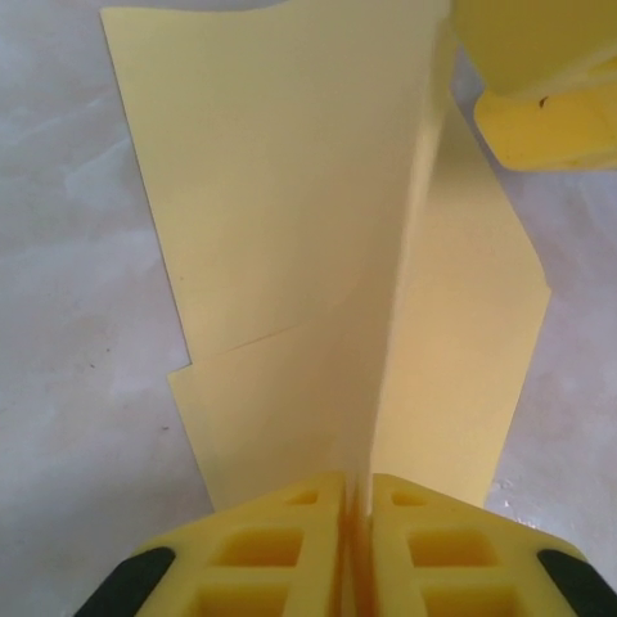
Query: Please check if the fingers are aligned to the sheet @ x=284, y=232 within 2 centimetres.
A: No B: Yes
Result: A: No
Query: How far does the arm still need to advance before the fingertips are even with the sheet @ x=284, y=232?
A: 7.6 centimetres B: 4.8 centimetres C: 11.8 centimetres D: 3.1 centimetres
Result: B: 4.8 centimetres
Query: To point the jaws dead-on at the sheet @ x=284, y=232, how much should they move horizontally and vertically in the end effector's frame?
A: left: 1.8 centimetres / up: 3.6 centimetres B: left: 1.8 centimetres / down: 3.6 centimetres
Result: A: left: 1.8 centimetres / up: 3.6 centimetres
